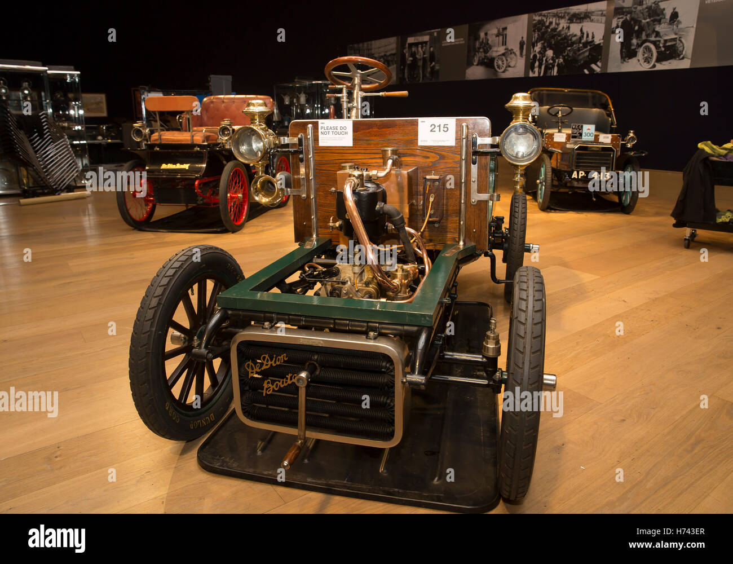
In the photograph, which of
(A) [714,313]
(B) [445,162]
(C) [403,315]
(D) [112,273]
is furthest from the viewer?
(D) [112,273]

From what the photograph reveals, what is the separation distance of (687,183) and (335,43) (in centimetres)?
709

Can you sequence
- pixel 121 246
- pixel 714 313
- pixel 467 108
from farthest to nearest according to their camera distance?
pixel 467 108 → pixel 121 246 → pixel 714 313

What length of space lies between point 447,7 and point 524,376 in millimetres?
8599

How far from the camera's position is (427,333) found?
1.53 metres

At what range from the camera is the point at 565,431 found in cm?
196

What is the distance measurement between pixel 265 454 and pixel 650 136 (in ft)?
23.5

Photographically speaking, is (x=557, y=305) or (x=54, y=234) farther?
(x=54, y=234)

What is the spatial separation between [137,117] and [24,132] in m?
2.73

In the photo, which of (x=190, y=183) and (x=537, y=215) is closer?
(x=190, y=183)

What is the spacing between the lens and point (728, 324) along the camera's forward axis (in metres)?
2.90

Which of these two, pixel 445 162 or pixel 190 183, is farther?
pixel 190 183

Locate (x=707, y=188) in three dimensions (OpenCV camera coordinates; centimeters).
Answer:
(283, -78, 425)

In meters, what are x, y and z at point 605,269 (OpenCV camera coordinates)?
(1.83, -0.10, 3.93)

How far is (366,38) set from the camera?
965cm

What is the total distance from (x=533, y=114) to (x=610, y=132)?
1.35 metres

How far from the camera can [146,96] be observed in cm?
794

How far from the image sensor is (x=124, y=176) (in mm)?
5113

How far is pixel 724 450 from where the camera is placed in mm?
1845

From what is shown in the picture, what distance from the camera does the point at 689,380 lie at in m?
2.31

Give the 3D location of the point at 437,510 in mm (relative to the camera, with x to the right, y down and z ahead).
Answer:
(217, 693, 1556)

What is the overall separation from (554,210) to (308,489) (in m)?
5.55

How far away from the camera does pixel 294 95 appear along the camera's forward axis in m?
8.06
